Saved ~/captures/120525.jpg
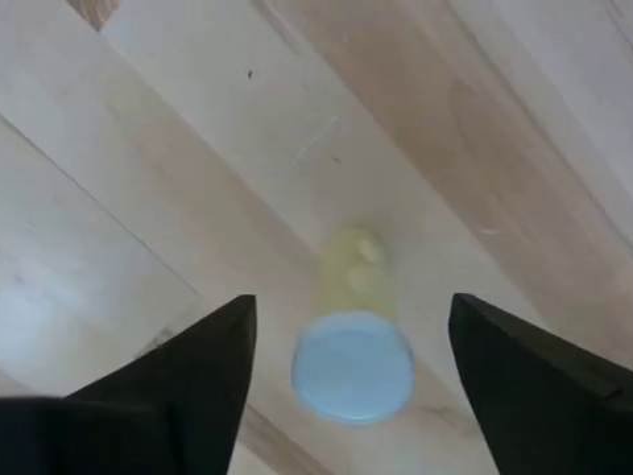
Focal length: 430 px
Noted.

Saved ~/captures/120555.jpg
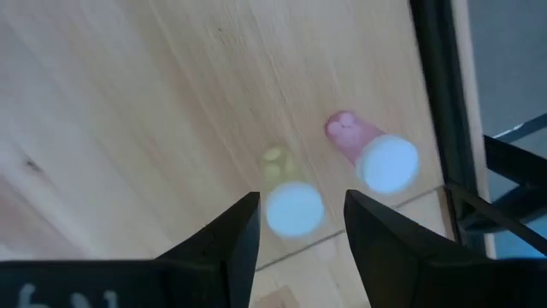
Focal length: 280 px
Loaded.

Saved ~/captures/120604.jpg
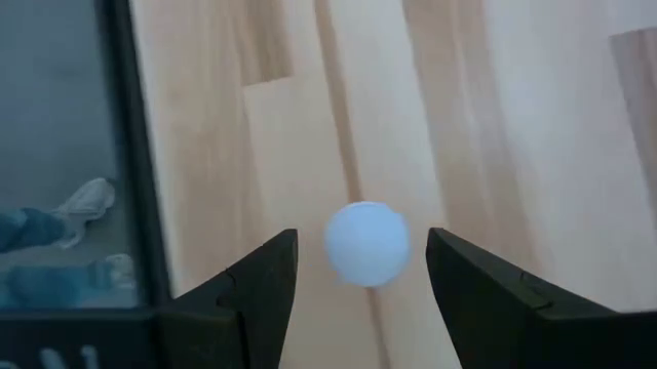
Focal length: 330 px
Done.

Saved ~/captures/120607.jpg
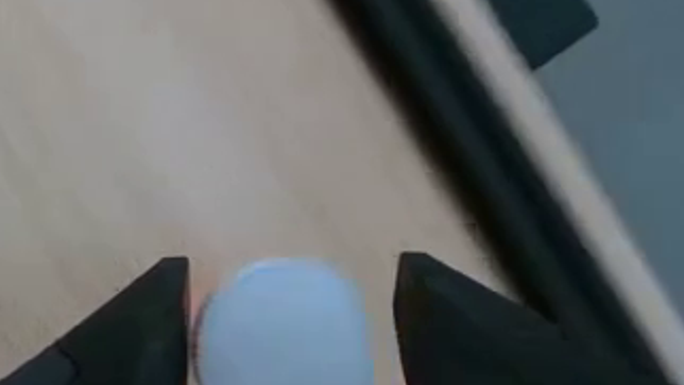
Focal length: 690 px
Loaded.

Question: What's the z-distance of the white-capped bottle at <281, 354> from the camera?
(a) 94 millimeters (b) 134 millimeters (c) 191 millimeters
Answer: a

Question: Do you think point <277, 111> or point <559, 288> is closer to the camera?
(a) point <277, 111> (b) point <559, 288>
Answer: a

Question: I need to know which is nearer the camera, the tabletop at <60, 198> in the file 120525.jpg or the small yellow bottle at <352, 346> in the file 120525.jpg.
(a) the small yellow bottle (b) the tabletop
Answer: a

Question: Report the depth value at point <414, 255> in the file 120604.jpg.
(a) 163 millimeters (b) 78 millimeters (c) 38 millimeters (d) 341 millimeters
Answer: a

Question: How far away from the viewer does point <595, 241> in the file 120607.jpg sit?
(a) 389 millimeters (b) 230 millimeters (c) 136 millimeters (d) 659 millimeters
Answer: b

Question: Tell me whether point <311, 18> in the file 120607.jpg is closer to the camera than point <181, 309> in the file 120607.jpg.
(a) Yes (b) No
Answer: b

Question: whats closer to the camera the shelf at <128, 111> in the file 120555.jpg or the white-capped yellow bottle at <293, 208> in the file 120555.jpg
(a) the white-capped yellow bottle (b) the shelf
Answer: a

